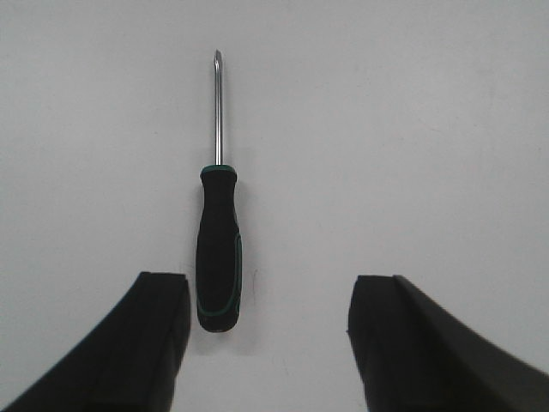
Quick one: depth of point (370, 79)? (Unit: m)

It's about 0.329 metres away.

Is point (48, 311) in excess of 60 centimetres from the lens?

no

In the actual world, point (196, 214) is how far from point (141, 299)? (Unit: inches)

About 8.2 inches apart.

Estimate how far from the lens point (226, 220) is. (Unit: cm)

Roughly 28.0 centimetres.

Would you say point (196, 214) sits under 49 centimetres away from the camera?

yes

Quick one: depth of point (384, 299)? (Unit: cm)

Around 10.3 centimetres.

